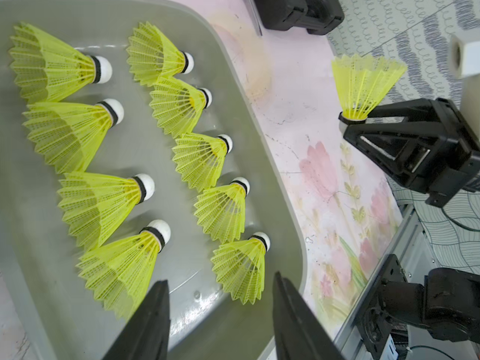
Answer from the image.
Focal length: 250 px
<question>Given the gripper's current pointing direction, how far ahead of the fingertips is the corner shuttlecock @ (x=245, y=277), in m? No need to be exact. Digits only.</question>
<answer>0.14</answer>
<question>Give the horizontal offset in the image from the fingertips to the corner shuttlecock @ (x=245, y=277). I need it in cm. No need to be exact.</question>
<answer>3 to the right</answer>
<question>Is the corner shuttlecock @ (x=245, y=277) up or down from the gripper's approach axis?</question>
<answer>down</answer>
